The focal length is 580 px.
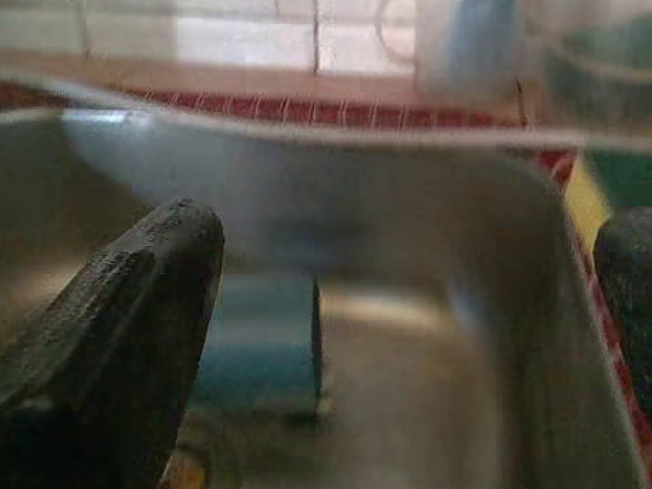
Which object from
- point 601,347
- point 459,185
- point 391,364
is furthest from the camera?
point 391,364

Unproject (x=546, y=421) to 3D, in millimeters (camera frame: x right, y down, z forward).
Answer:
(98, 79, 257)

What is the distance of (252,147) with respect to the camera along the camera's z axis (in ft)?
1.203

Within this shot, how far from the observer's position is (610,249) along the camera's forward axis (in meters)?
0.092

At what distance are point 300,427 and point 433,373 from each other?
0.298 feet

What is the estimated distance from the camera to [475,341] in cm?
36.7

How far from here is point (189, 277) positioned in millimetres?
86

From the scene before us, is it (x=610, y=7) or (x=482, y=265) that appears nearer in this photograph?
(x=610, y=7)

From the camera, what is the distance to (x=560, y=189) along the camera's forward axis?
10.86 inches

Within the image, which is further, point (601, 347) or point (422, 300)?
point (422, 300)

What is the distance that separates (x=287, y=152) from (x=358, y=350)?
0.143m

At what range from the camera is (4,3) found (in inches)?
17.59

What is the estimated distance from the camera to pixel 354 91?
0.383m

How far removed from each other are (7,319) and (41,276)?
0.117 feet

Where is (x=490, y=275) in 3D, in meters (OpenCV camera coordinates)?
(0.100, 0.018, 0.346)

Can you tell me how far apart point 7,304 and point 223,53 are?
0.239 metres

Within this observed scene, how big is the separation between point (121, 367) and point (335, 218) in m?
0.322

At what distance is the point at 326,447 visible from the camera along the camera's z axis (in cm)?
34.5

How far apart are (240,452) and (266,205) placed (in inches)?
6.10

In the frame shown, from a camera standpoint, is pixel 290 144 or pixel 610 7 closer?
pixel 610 7

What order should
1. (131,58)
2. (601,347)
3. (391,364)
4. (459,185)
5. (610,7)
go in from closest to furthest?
(601,347)
(610,7)
(459,185)
(391,364)
(131,58)

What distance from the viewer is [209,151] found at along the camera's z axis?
0.378 m

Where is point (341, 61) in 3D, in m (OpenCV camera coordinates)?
(0.012, -0.135, 0.414)
